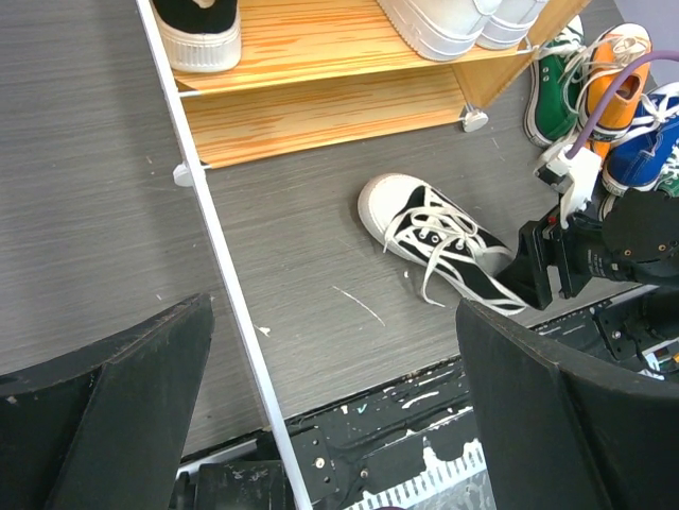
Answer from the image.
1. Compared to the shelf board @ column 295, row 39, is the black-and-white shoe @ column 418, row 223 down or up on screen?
down
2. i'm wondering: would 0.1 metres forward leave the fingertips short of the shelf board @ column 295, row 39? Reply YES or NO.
YES
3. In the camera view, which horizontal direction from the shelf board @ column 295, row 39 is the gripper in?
right
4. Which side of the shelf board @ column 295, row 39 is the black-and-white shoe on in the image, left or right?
right
